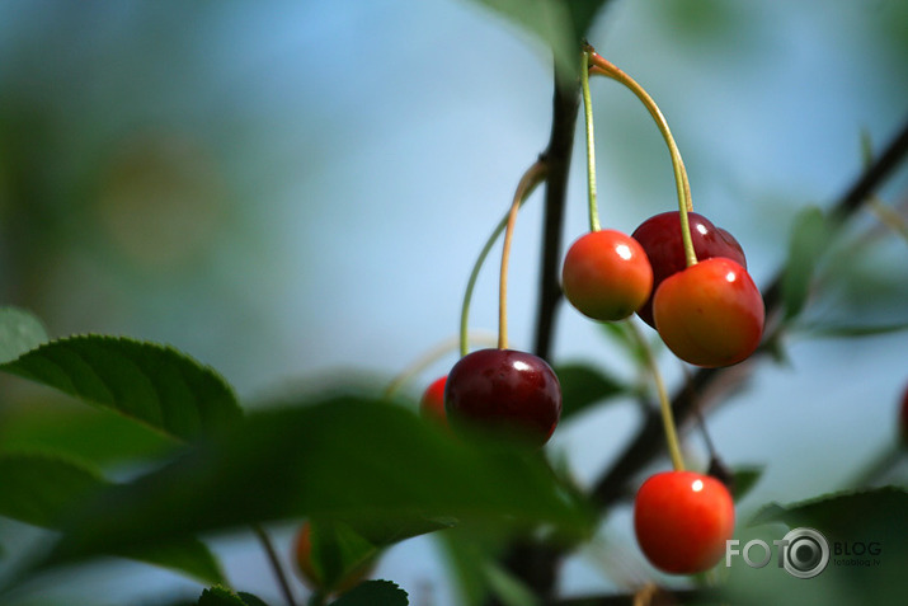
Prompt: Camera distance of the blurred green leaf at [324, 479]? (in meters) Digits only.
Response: 0.178

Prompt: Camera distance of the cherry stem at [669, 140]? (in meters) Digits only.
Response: 0.260

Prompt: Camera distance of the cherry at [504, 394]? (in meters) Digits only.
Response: 0.248

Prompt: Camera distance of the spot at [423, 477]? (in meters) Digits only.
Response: 0.177

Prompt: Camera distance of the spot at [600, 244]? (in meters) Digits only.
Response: 0.250

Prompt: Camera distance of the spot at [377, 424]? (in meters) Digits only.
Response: 0.173

